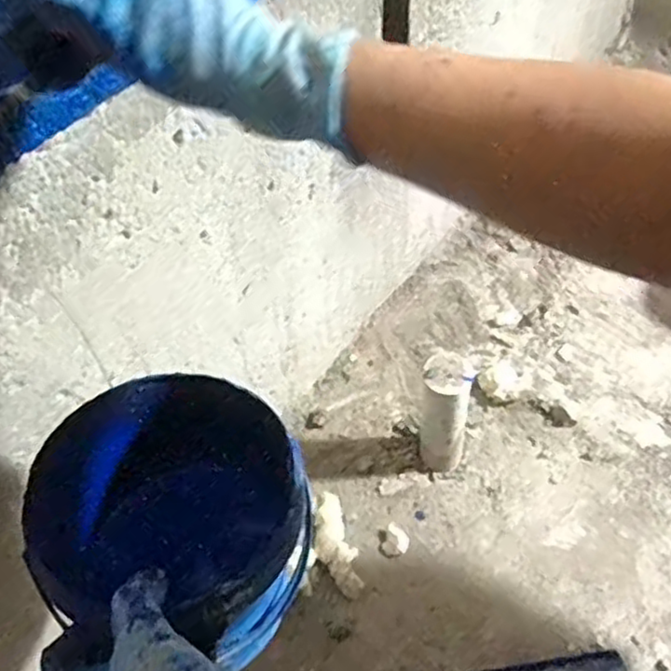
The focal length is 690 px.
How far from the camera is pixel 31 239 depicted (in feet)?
1.396

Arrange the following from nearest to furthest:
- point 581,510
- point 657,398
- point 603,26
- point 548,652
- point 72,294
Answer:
point 72,294 → point 548,652 → point 581,510 → point 657,398 → point 603,26

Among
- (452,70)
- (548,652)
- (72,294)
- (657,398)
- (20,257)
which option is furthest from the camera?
(657,398)

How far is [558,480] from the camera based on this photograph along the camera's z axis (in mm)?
821

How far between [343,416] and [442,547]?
20.2 cm

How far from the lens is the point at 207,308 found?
0.622 metres

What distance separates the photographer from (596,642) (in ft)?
2.301

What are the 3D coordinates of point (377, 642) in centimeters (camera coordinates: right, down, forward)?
(4.4, 31.9, 71.8)

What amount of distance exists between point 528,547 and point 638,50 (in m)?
1.056

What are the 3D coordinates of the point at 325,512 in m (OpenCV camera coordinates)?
(-0.011, 0.200, 0.784)

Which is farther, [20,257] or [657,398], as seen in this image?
[657,398]

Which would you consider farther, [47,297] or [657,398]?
[657,398]

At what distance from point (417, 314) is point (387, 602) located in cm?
39.4

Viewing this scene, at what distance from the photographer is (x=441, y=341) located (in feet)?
3.118

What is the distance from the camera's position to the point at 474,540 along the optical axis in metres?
0.773

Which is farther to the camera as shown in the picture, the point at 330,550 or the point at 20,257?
the point at 330,550

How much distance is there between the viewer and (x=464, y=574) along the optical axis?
29.73 inches

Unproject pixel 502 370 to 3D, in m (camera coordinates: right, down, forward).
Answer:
(0.218, 0.045, 0.899)

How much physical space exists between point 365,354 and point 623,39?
874mm

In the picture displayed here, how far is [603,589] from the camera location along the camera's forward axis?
739 millimetres

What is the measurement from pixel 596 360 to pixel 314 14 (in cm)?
59.4

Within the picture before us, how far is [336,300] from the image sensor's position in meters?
0.845

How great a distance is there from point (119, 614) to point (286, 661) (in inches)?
16.46
